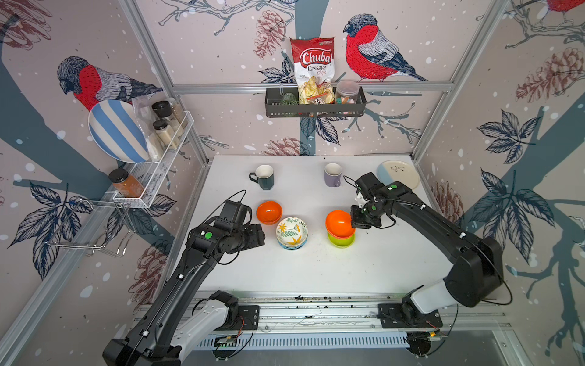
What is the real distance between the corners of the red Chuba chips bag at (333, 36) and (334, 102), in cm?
23.7
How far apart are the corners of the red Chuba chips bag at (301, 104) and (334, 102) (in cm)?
14.2
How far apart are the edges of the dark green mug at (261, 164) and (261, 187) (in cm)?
10.6
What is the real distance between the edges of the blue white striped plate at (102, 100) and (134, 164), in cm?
20.4
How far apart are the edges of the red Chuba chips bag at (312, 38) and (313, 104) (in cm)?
22.9
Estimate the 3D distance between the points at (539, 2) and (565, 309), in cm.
83.8
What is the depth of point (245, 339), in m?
0.710
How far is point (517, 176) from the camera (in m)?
0.699
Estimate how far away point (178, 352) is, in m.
0.446
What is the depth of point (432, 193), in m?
1.131
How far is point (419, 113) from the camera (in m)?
1.108
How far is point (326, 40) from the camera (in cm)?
82.6
